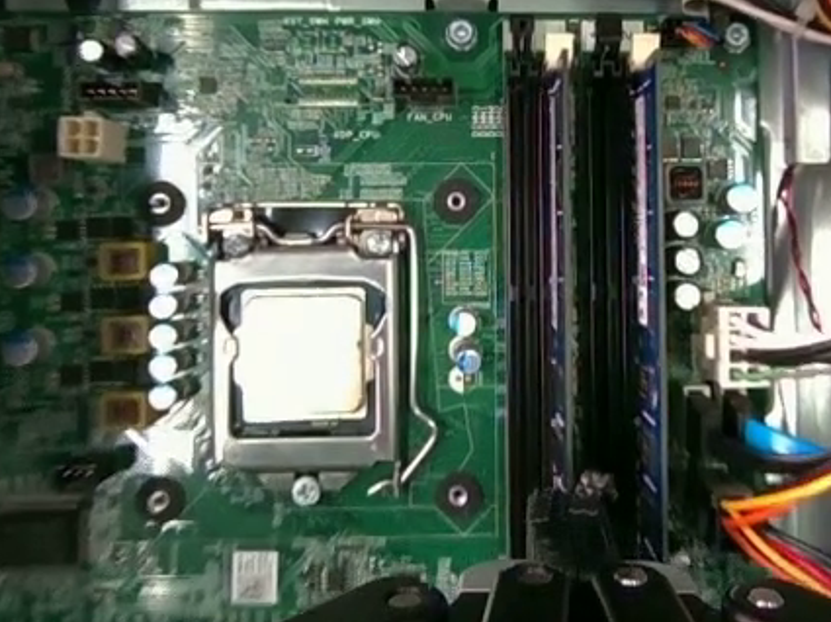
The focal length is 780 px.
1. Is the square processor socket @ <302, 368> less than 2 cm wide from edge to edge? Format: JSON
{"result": false}
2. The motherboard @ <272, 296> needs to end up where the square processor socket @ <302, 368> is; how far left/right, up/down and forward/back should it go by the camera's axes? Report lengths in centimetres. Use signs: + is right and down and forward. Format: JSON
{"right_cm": 0.7, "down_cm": 1.8, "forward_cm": -0.1}
